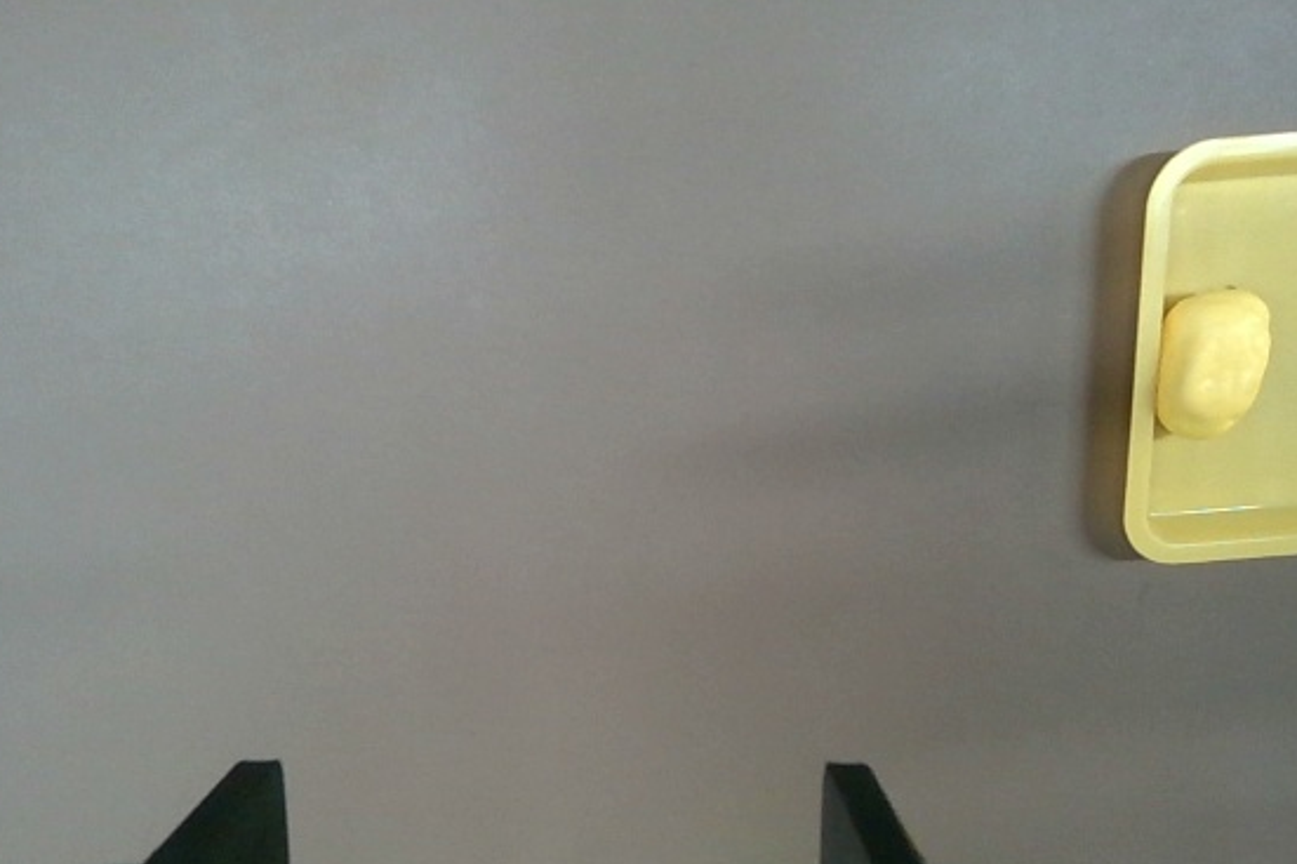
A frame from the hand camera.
- If you measured the potato at (1211,359) with a tape, what would you get along its longest side? Round it.
- About 9 cm.
- Estimate the true distance between the tray at (1265,528) and the potato at (1211,359). Round it.
- About 14 cm.
